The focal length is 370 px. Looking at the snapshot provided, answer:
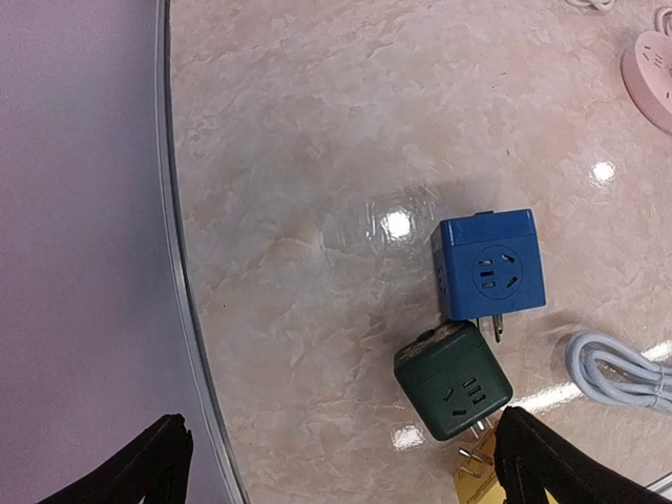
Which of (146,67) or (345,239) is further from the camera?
(146,67)

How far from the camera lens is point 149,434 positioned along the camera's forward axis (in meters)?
0.078

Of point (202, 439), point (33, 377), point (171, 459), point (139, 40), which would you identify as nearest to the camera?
point (171, 459)

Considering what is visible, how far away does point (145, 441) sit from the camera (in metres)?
0.075

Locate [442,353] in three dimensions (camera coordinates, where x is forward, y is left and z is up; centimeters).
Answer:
(20.2, -6.0, -5.8)

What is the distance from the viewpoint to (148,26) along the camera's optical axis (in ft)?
1.158

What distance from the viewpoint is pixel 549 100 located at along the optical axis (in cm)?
25.7

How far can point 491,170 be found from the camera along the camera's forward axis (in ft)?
0.855

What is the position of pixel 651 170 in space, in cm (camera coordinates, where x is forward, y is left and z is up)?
(23.7, -27.5, 7.2)

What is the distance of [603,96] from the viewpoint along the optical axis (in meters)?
0.249

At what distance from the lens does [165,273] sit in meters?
0.326

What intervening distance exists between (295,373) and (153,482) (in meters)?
0.201

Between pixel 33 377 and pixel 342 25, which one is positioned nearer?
pixel 33 377

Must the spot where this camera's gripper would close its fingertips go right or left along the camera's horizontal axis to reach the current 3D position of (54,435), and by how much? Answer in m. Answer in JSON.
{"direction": "left", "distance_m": 0.172}

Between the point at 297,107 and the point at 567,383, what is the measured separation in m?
0.310

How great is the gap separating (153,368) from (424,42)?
1.178 feet

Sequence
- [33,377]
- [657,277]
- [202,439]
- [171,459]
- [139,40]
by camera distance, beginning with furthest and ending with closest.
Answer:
[139,40] > [202,439] > [657,277] > [33,377] > [171,459]

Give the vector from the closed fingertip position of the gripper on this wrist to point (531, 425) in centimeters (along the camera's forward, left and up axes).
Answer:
(-1.7, -4.8, 0.7)

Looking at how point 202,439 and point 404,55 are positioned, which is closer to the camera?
point 404,55

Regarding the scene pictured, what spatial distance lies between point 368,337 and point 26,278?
23.8 centimetres

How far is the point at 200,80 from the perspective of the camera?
307 mm

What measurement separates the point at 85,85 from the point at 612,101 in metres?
0.463

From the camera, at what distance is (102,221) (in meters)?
0.257

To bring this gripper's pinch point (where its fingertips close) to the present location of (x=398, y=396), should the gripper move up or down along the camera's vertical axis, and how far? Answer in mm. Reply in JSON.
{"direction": "down", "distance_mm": 55}

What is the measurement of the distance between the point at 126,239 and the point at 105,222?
0.091 feet

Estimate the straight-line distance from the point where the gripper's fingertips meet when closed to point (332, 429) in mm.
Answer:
188

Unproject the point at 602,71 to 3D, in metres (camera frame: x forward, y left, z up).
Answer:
(0.250, -0.242, 0.165)
